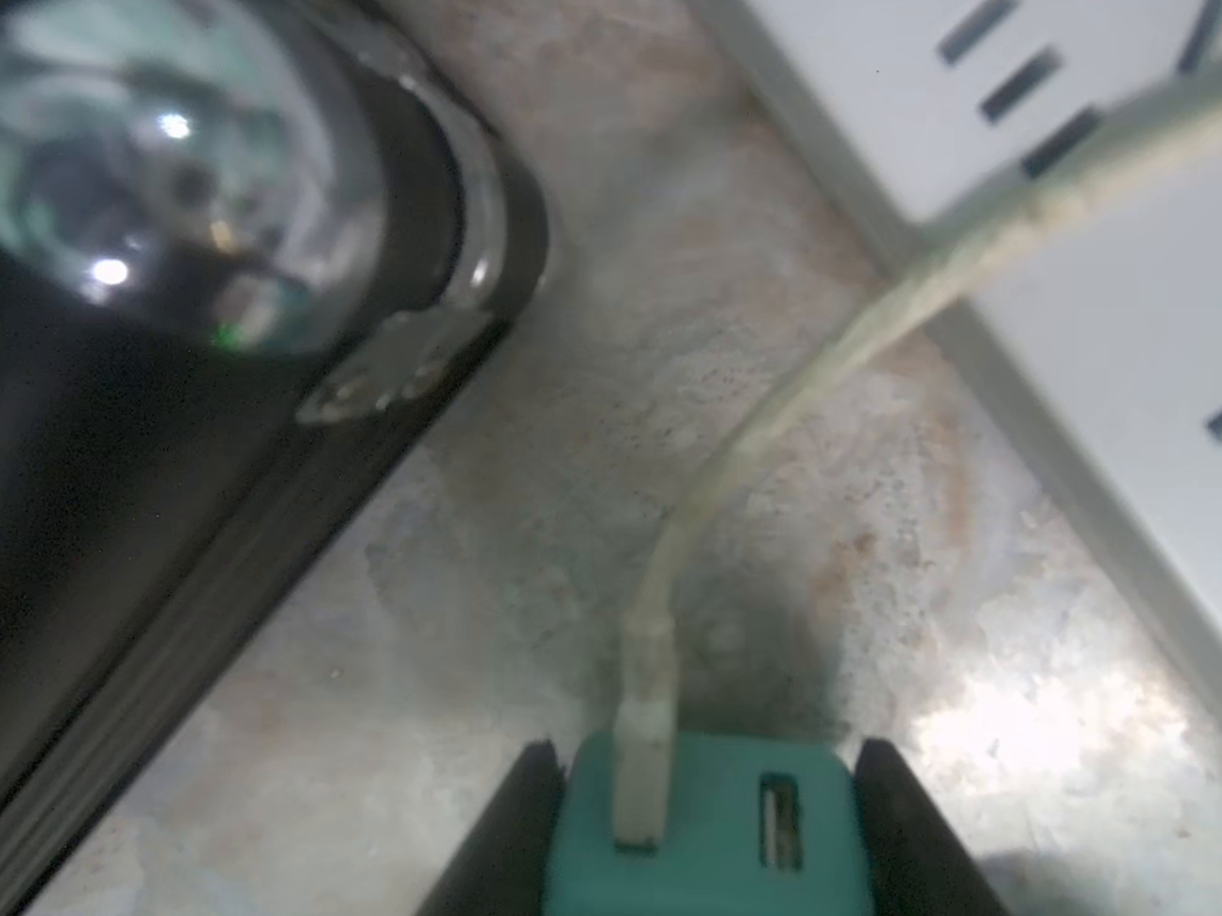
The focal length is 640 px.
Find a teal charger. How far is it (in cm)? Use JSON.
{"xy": [755, 884], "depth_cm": 7.2}
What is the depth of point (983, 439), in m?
0.10
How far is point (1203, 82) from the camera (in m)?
0.06
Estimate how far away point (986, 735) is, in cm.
10.5
